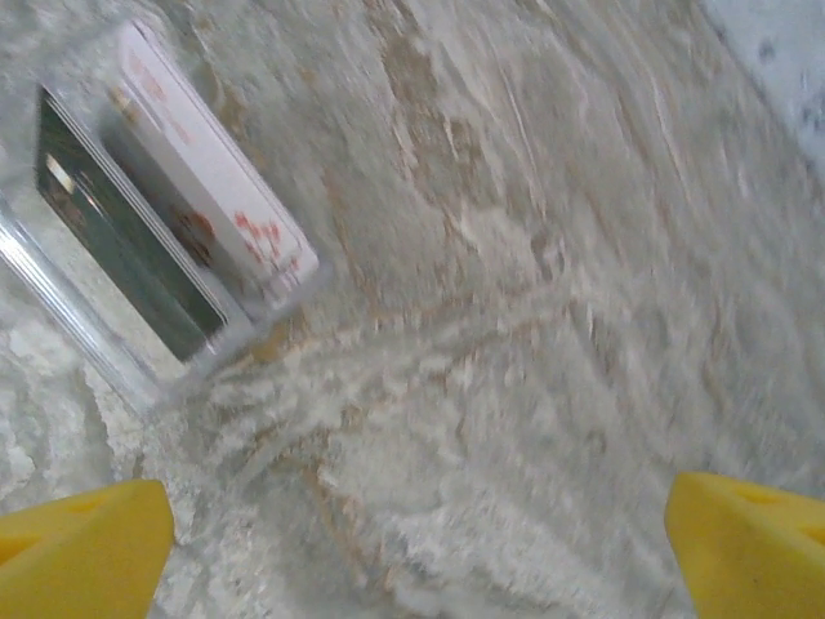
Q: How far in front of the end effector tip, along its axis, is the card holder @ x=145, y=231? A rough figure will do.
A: 0.09m along the approach axis.
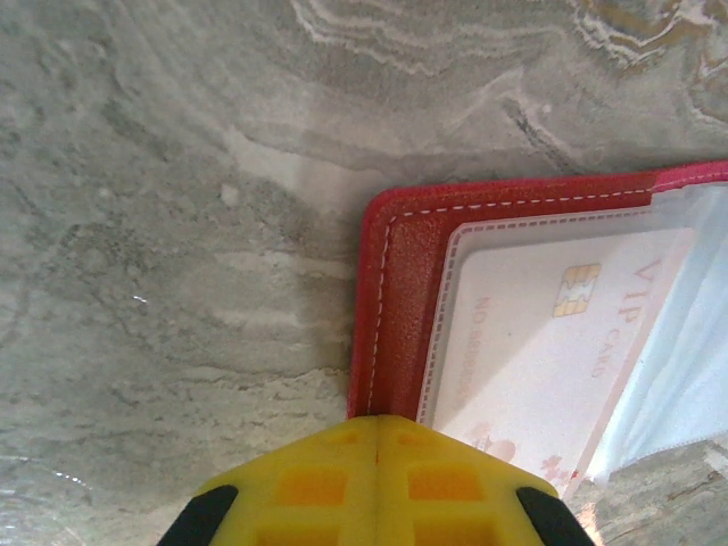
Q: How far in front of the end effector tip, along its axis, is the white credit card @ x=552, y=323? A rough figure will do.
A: 0.01m along the approach axis.
